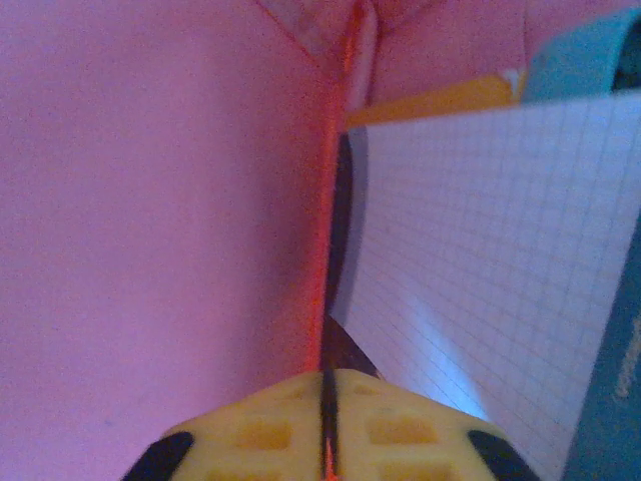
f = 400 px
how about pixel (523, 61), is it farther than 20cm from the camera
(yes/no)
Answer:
no
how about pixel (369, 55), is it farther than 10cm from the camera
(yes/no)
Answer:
yes
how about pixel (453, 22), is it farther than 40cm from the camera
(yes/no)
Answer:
no
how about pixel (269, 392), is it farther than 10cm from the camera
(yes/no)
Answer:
no
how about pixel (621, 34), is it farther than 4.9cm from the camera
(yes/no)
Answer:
yes
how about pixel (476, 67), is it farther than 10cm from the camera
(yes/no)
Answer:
yes
